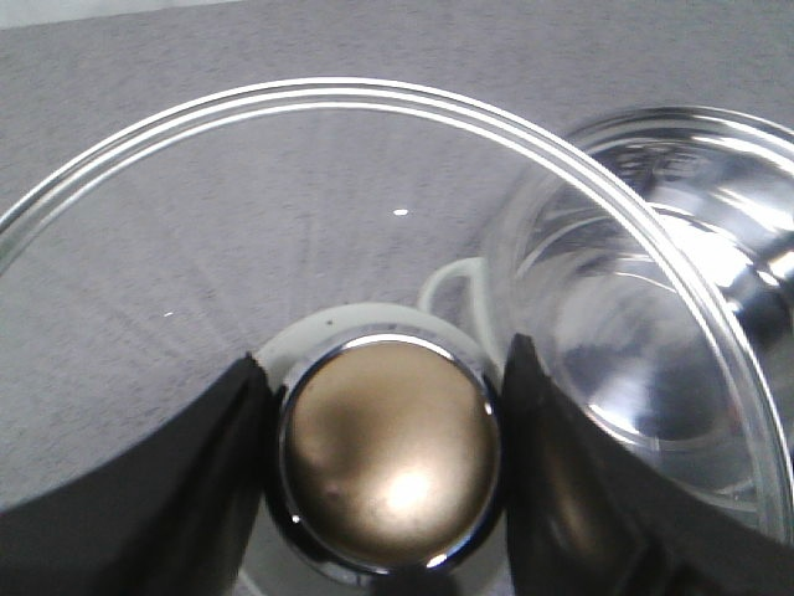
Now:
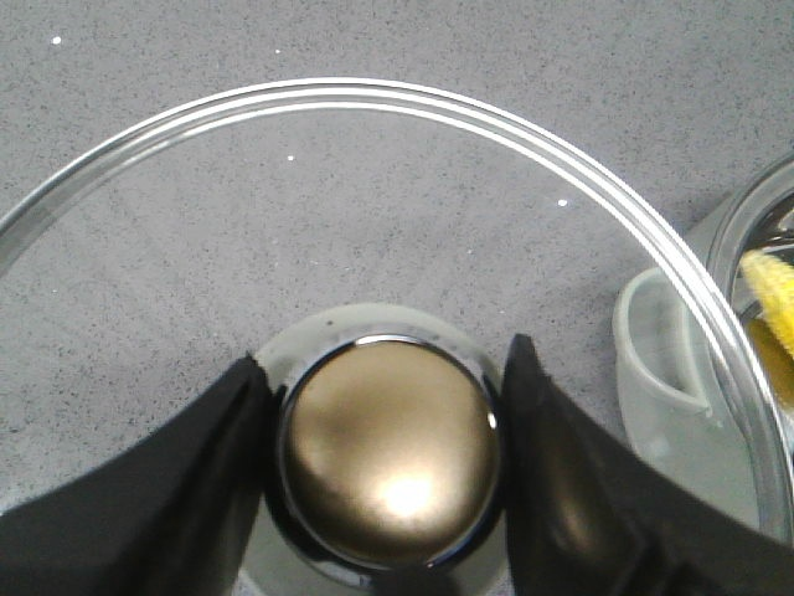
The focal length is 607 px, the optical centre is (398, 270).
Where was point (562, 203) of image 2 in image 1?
[402, 216]
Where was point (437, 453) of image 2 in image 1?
moved
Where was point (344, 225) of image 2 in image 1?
[196, 273]
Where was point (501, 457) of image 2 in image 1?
on the gripper
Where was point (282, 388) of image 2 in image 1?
on the gripper
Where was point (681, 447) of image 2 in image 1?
hidden
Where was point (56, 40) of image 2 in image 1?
out of view
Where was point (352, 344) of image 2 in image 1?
moved
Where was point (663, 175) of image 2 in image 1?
[489, 175]
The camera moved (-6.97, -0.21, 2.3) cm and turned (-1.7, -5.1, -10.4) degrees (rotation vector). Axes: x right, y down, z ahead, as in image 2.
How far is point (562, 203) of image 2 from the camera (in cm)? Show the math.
Same point in image 1: (402, 216)
Lens distortion: small
Without the rotation = (402, 216) rotated by (1.7, 5.1, 10.4) degrees = (467, 204)
Shift in x = 467 − 562 = -95 px
Pixels from centre = 467 − 398 = 69 px
Depth = (focal length × move right − pixels from centre × move ahead) / shift = (607 × (-6.97) − 69 × 2.3) / (-95) = (-4230.79 − 158.7) / (-95) = -4389.49 / (-95) = 46.2 cm
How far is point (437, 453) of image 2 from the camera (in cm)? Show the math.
Same point in image 1: it moved, so can't triangulate
Estimated depth ≈ 10.4 cm
